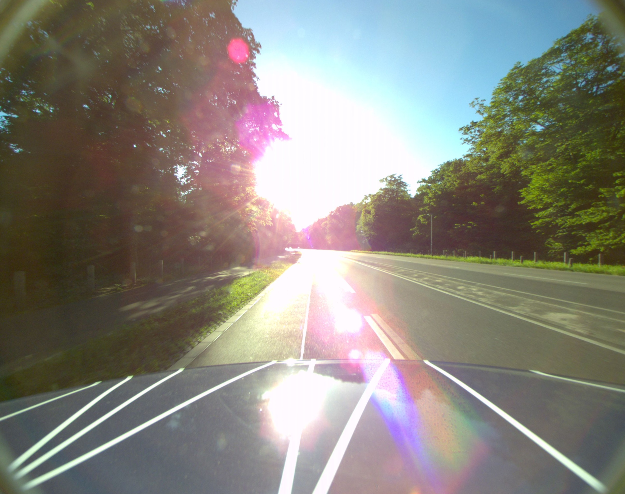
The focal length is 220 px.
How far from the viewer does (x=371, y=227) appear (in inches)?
2046

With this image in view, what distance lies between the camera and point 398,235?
4310cm

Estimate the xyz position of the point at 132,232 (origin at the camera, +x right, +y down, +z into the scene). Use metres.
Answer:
(-9.25, -0.88, 11.24)

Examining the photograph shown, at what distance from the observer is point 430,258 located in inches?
892

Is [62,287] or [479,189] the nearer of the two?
[62,287]

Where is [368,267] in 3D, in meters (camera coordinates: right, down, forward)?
(3.94, 1.28, 15.67)

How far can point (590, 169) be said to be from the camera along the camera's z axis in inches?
546

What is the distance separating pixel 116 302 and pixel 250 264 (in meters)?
14.1

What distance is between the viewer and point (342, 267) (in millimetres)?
15953

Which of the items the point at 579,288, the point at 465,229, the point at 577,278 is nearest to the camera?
the point at 579,288

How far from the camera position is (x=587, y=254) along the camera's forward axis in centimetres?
1488

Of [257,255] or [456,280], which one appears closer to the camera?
[456,280]

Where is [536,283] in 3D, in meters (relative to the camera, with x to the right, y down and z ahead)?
(8.39, 1.29, 8.26)

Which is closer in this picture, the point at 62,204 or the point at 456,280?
the point at 62,204

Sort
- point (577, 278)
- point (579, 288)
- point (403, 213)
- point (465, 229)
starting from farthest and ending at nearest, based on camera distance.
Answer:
point (403, 213)
point (465, 229)
point (577, 278)
point (579, 288)

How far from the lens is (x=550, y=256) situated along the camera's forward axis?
16.5 metres

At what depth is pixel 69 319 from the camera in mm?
5166

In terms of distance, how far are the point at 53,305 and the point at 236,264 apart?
1356cm

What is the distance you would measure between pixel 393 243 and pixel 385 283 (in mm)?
38028

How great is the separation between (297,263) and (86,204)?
53.4 feet

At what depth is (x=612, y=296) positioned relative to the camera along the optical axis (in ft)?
20.3

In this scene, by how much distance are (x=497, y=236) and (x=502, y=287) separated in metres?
19.2

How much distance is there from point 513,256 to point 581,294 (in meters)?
17.0
